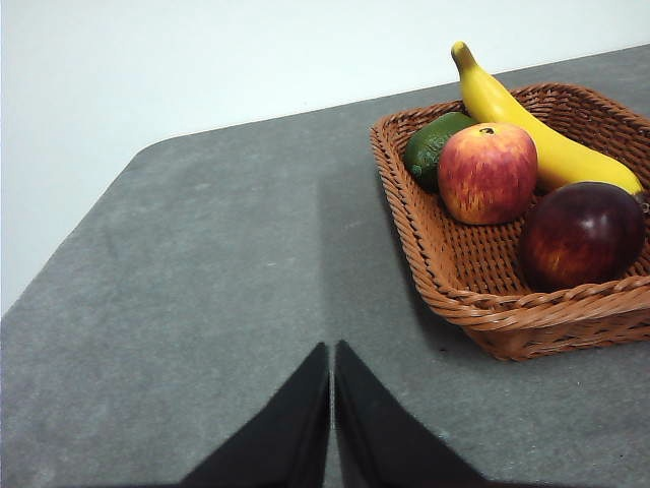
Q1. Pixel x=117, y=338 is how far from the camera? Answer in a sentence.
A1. The estimated depth of pixel x=117, y=338 from the camera is 329 mm.

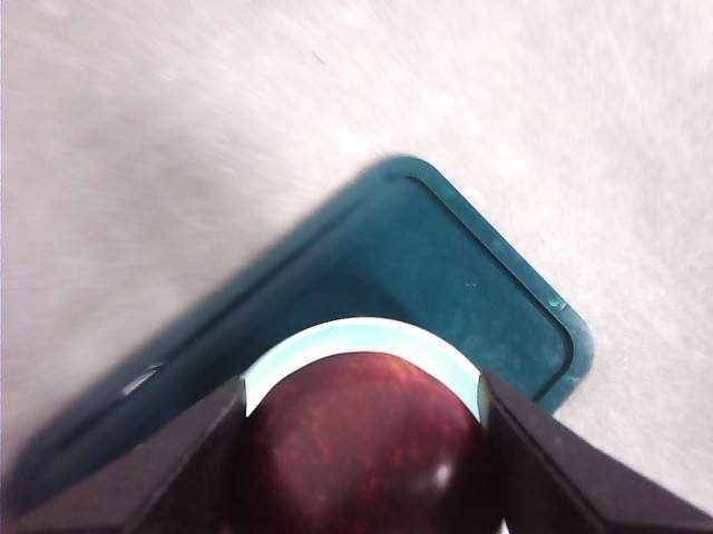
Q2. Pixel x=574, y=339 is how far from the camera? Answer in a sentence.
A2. The estimated depth of pixel x=574, y=339 from the camera is 277 mm.

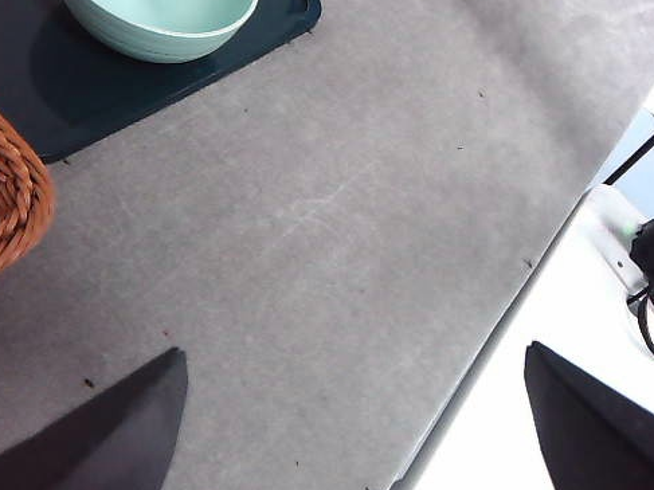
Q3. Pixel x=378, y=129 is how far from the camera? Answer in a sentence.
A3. The estimated depth of pixel x=378, y=129 from the camera is 458 mm.

